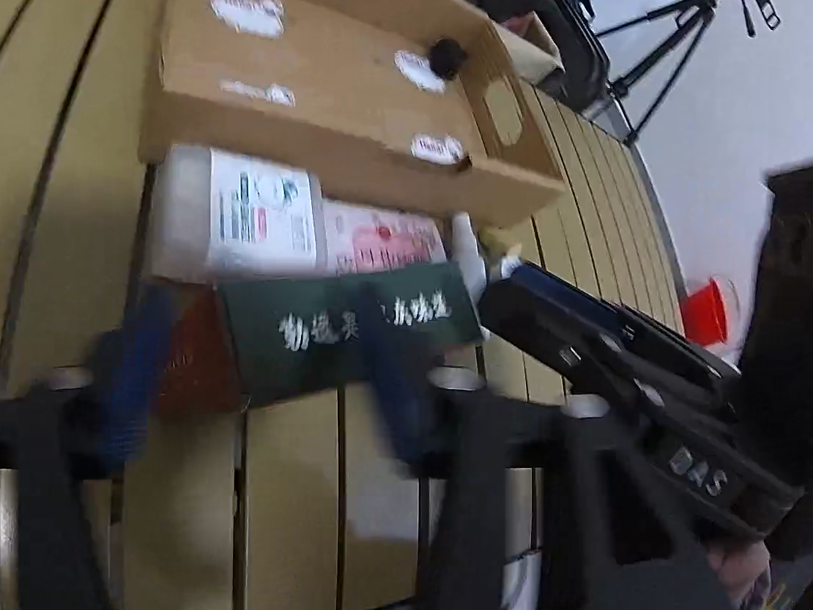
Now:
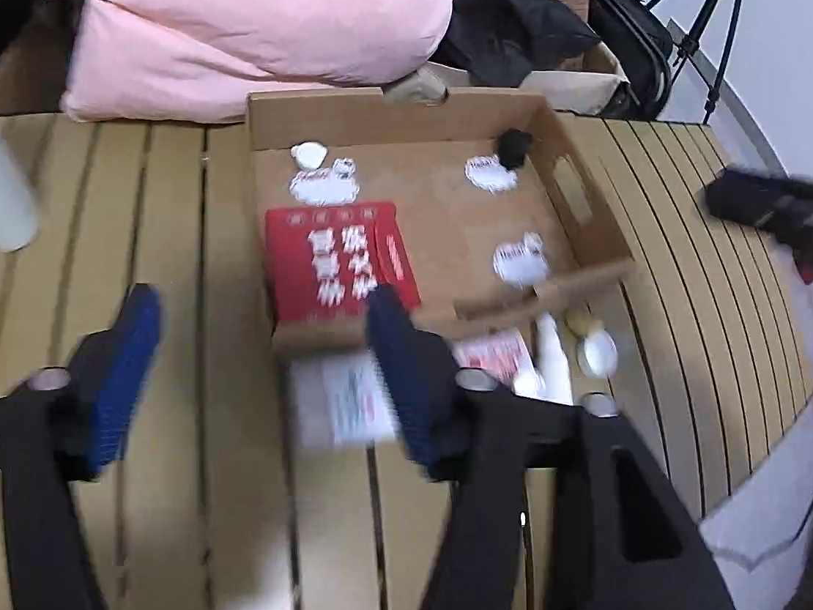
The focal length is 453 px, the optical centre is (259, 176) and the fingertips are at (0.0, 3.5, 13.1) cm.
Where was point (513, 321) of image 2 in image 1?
[430, 205]
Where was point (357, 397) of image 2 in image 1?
[247, 207]
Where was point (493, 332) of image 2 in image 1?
[404, 211]
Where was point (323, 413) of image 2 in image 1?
[201, 210]
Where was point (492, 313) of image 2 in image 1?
[416, 168]
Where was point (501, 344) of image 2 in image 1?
[414, 226]
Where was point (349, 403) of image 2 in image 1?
[235, 209]
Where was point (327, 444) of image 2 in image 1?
[198, 249]
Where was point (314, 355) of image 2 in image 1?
[202, 144]
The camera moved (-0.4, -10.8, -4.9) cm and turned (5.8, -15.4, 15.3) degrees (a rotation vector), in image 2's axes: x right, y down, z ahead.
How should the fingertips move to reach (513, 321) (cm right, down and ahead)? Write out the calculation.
In image 1: (430, 205)
Lens distortion: too large to triangulate
Estimated depth ≈ 29.2 cm
Right of the camera ≈ 19.3 cm
Down from the camera ≈ 11.0 cm
Offset = (right, down, depth) - fingertips = (19.3, 11.0, 29.2) - (0.0, 3.5, 13.1) = (19.3, 7.5, 16.1) cm
Between the fingers? no
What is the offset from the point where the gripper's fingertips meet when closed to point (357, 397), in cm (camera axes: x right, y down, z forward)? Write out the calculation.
In image 1: (247, 207)
Lens distortion: too large to triangulate
Estimated depth ≈ 24.9 cm
Right of the camera ≈ 6.0 cm
Down from the camera ≈ 13.5 cm
Offset = (right, down, depth) - fingertips = (6.0, 13.5, 24.9) - (0.0, 3.5, 13.1) = (6.0, 10.0, 11.8) cm
Between the fingers? no
